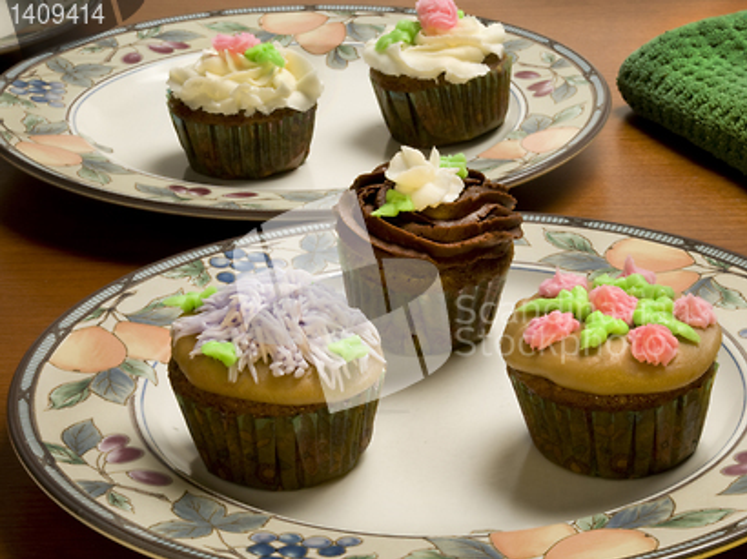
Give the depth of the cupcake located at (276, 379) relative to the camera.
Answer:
51.6 centimetres from the camera.
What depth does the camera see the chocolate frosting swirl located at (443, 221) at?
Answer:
It's 60.2 centimetres away.
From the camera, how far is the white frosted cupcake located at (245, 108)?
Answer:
It's roughly 71.3 centimetres from the lens.
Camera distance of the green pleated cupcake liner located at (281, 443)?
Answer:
52.7 centimetres, roughly.
